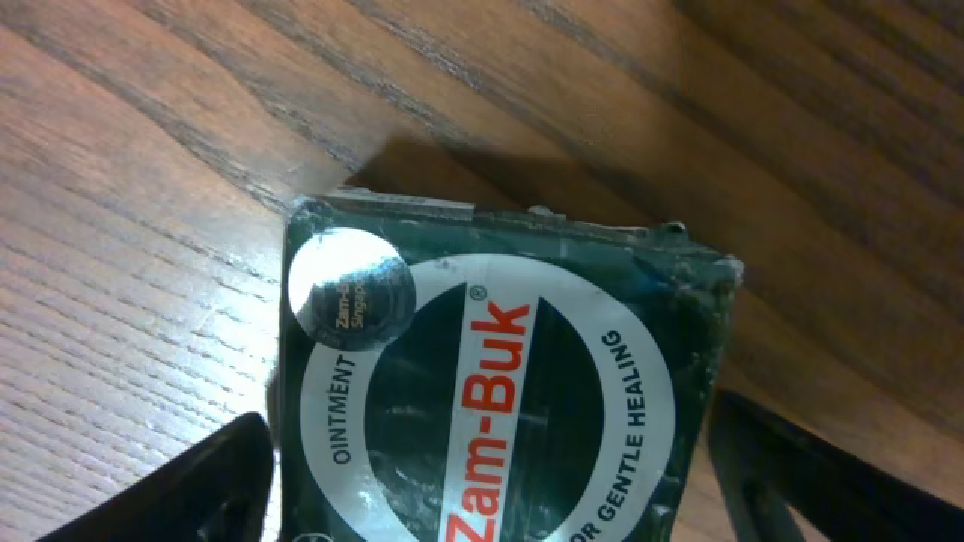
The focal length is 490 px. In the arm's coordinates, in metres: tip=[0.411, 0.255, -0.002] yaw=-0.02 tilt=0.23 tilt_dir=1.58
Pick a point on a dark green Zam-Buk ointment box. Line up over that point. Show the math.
Dark green Zam-Buk ointment box: at (497, 375)
Where the gripper would land: (476, 448)
Error right in the picture ≈ 0.004 m
Error up in the picture ≈ 0.024 m
Picture right, in the arm's axes = (cos(yaw), sin(yaw)) = (cos(-0.02), sin(-0.02)) = (1.000, -0.020)
Picture up, in the arm's axes = (-sin(yaw), cos(yaw)) = (0.020, 1.000)
Move = error right × picture right + error up × picture up = 0.004 × (1.000, -0.020) + 0.024 × (0.020, 1.000) = (0.004, 0.024) m
New position = tip + move = (0.411, 0.255) + (0.004, 0.024) = (0.415, 0.279) m
Length of the move = √(0.004² + 0.024²) = 0.024 m
Already lined up (within 0.02 m)? 0.024 ≥ 0.02, so no
